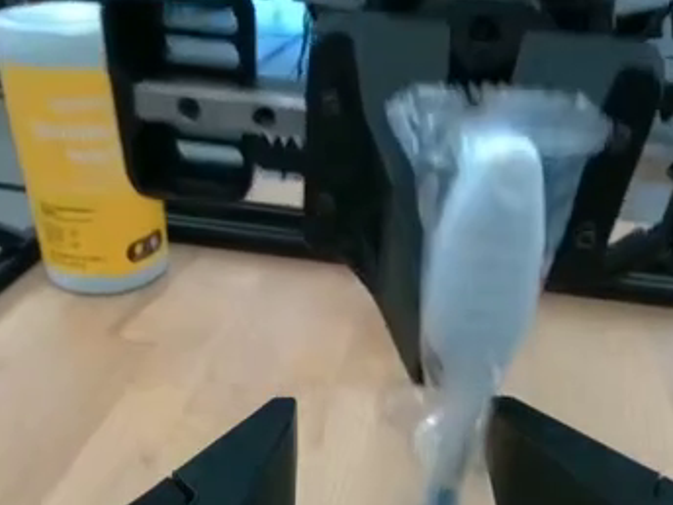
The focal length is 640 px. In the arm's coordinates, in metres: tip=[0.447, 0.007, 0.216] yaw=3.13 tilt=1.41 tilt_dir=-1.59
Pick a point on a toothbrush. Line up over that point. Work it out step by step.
Toothbrush: at (468, 284)
Spot straight below the gripper: (388, 418)
Gap right in the picture: about 0.009 m
Gap up in the picture: about -0.006 m, after correcting for the viewing angle (in raw pixels, the point is above the landing spot)
Picture right, in the arm's axes = (cos(yaw), sin(yaw)) = (cos(3.13), sin(3.13)) = (-1.000, 0.012)
Picture up, in the arm's axes = (-sin(yaw), cos(yaw)) = (-0.012, -1.000)
Move = gap right * picture right + gap up * picture up = 0.009 * (-1.000, 0.012) + (-0.006) * (-0.012, -1.000) = (-0.009, 0.006) m
Goal = tip + move = (0.447, 0.007) + (-0.009, 0.006) = (0.438, 0.013) m
Distance to move = sqrt((-0.009)^2 + 0.006^2) = 0.011 m
Lined up before the move (within 0.02 m)? 0.011 < 0.02, so yes
